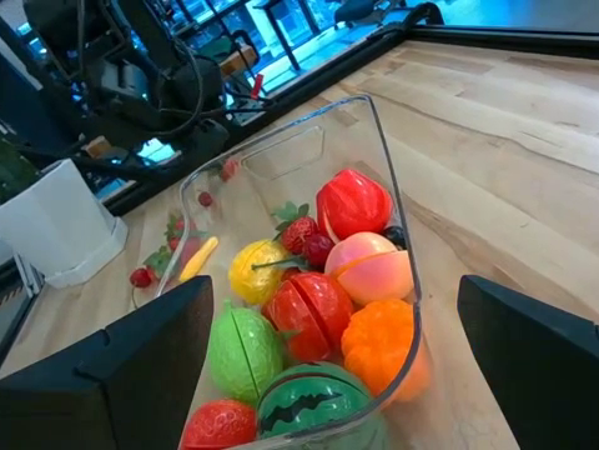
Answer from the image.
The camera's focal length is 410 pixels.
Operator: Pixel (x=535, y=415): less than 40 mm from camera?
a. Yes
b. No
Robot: b.
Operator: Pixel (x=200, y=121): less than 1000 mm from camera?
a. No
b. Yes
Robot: b.
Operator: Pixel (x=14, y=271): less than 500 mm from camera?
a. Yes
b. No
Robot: b.
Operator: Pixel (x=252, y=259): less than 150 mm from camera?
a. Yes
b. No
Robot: b.
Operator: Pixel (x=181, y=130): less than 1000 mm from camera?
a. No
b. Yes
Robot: b.
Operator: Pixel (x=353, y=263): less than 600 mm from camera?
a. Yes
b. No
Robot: a.
